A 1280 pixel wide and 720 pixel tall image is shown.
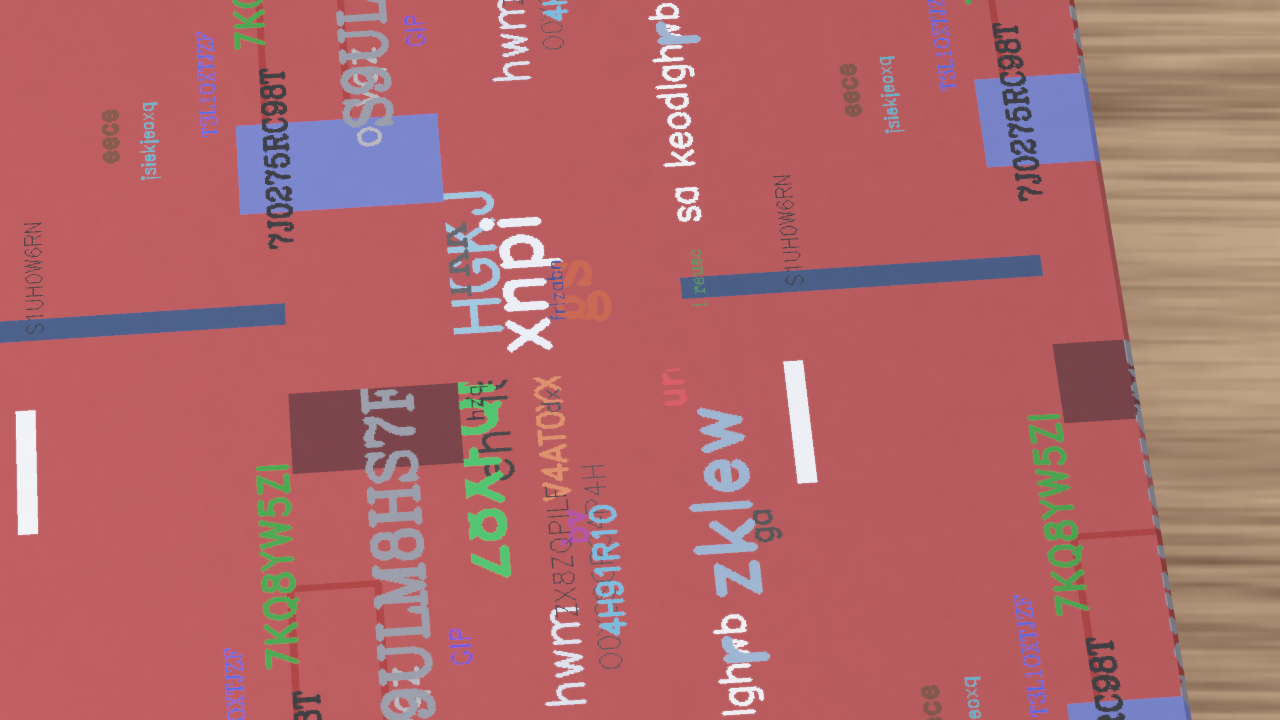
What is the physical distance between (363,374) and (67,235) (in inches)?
1.83

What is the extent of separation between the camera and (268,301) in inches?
29.26

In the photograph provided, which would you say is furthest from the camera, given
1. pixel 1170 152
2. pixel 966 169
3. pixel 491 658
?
pixel 1170 152

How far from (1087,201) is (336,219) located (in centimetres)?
10.1

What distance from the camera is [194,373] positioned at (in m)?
0.736

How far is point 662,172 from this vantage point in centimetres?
75.6

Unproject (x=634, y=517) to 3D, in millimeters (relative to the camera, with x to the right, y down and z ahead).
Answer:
(-1, 20, 723)

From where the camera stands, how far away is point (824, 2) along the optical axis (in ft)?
2.537

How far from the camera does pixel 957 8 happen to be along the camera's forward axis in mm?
773

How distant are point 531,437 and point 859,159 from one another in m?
0.064

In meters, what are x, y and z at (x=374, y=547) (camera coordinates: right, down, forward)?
(-0.034, 0.024, 0.720)

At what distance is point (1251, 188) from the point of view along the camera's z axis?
2.709ft

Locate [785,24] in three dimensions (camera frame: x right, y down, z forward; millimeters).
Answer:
(20, -46, 771)

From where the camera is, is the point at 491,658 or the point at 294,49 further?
the point at 294,49

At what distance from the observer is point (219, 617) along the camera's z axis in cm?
71.4

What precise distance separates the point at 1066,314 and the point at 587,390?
0.065m

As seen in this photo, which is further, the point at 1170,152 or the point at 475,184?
the point at 1170,152

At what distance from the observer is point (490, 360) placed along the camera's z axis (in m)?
0.738

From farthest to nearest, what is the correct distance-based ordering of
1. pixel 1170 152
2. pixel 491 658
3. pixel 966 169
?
1. pixel 1170 152
2. pixel 966 169
3. pixel 491 658

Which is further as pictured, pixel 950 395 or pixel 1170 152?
pixel 1170 152

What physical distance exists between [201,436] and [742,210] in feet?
0.264

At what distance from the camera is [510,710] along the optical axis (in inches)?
27.79

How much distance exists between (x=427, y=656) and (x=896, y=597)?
0.199 ft
